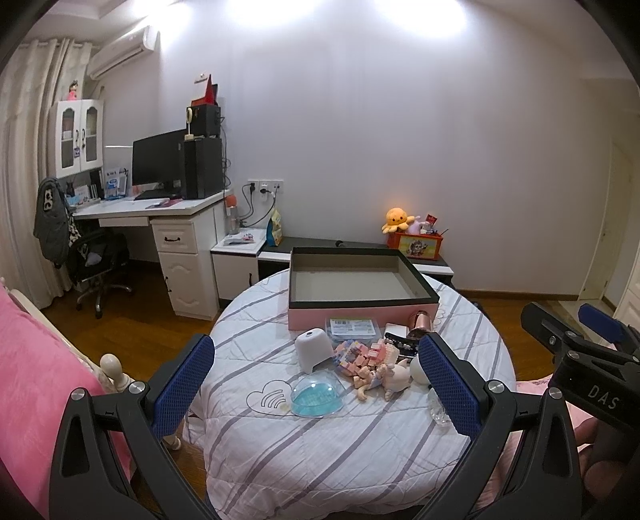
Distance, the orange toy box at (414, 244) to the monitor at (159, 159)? ~1.832m
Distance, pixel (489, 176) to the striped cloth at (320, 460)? ~1.928m
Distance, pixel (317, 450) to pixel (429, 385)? ~0.189m
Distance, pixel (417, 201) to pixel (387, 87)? ~0.799m
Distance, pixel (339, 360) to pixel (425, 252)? ~1.326m
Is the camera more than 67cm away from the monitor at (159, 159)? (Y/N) Y
